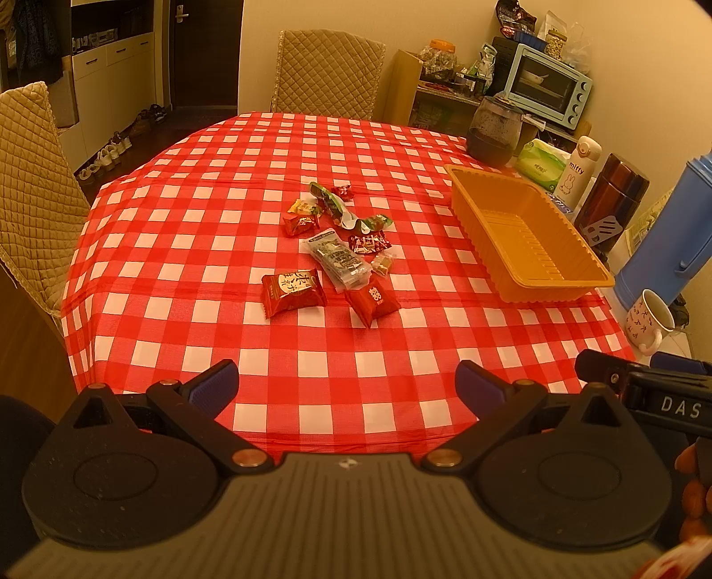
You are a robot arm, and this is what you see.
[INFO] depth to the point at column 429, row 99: 55.8 inches
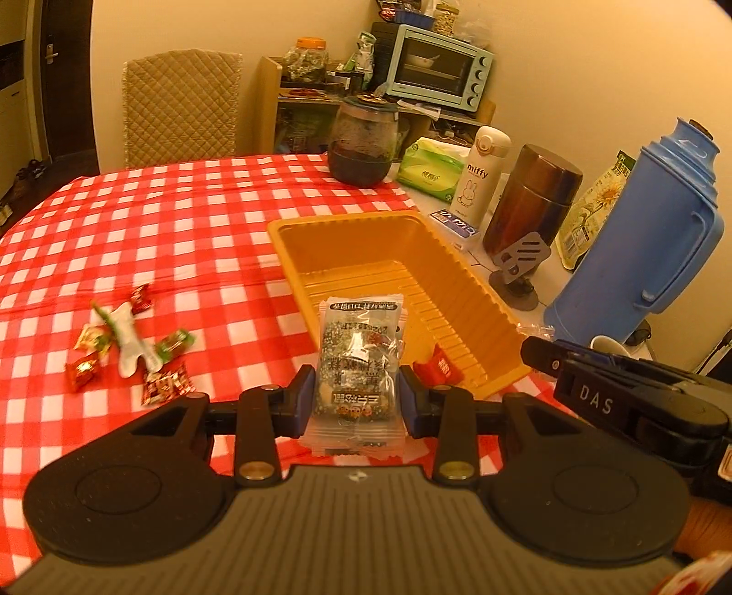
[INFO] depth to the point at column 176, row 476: 2.1 inches
